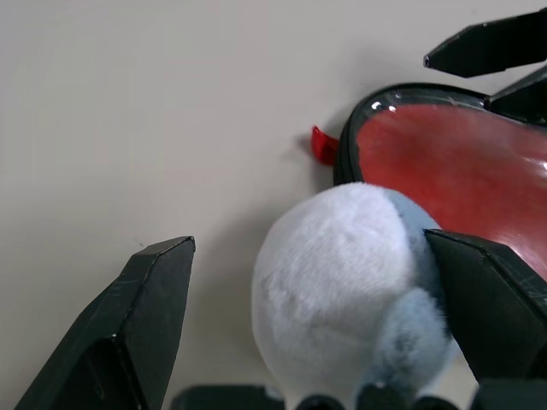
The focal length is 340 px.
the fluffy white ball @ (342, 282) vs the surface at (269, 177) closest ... the fluffy white ball @ (342, 282)
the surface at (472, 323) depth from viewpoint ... 7 centimetres
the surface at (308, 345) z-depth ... 9 centimetres
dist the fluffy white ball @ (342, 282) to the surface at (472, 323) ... 3 centimetres
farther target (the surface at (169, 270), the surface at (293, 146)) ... the surface at (293, 146)
